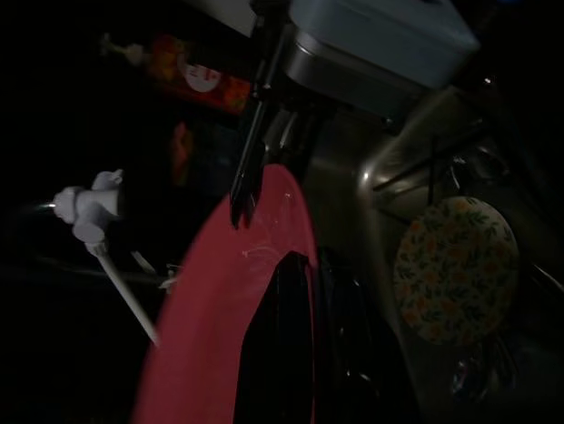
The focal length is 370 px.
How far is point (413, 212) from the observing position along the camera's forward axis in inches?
22.65

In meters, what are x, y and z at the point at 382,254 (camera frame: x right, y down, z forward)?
(0.167, 0.069, 0.606)

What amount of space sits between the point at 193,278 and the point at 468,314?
1.150ft

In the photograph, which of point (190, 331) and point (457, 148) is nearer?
point (190, 331)

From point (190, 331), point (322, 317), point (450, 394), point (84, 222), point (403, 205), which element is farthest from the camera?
point (403, 205)

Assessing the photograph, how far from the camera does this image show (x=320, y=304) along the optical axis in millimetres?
81

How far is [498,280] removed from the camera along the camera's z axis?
1.362 feet

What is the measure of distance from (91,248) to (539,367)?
0.47 m

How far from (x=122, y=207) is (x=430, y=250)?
0.40 meters

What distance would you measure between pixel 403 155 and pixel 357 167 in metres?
0.09

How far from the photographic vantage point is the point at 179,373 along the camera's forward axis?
221mm

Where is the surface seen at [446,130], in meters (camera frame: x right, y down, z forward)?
(0.246, -0.122, 0.543)

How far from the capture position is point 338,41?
0.09 m

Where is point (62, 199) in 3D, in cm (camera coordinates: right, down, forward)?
(-21.7, -1.2, 35.8)

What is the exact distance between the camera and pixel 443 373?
465mm

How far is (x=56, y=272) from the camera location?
483 mm

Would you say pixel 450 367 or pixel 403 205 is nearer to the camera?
pixel 450 367

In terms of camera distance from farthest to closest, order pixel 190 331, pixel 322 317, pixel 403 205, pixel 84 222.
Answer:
1. pixel 403 205
2. pixel 84 222
3. pixel 190 331
4. pixel 322 317

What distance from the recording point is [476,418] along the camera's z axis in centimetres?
41.3

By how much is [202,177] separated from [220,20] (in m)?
0.33

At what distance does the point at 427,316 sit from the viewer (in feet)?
1.60

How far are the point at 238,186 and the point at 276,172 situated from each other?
65mm

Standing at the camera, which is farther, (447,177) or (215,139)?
(215,139)
